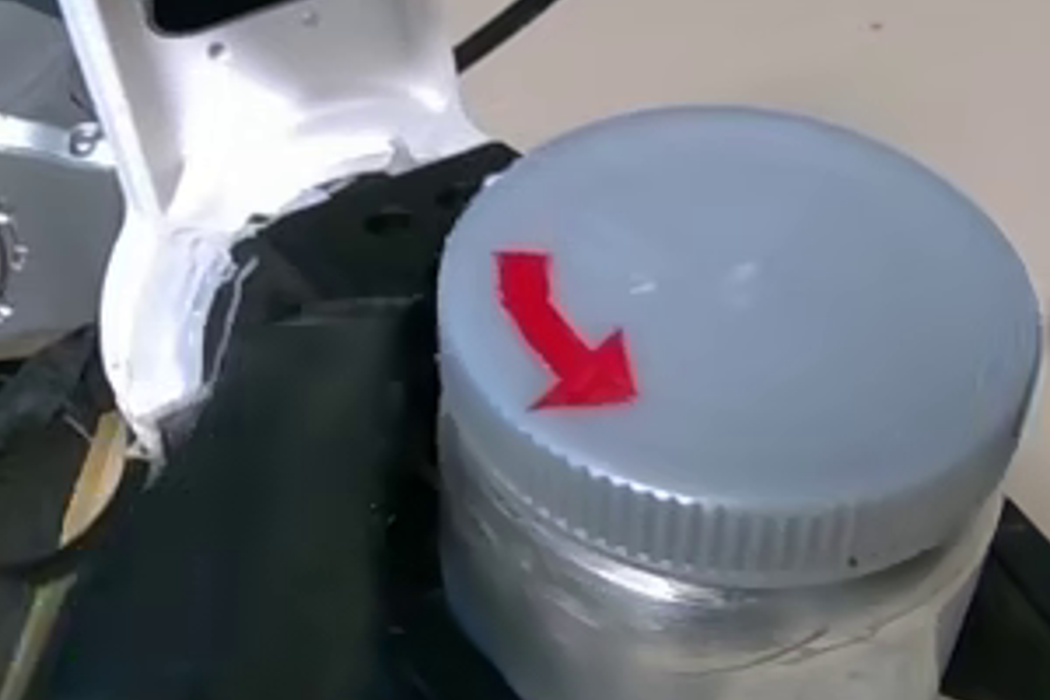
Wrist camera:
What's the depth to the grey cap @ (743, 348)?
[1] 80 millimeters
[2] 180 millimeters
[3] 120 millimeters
3

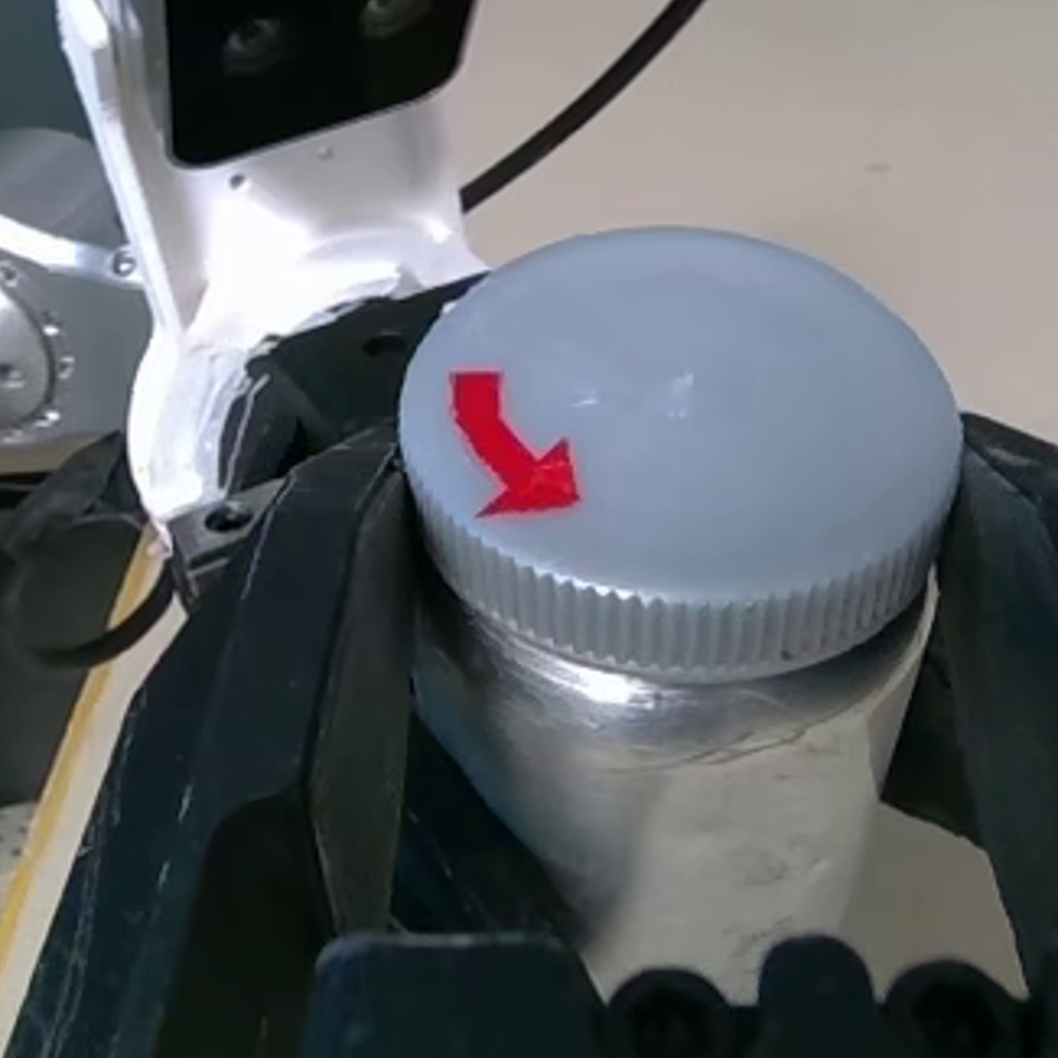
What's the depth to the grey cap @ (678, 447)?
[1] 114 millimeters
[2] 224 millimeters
1

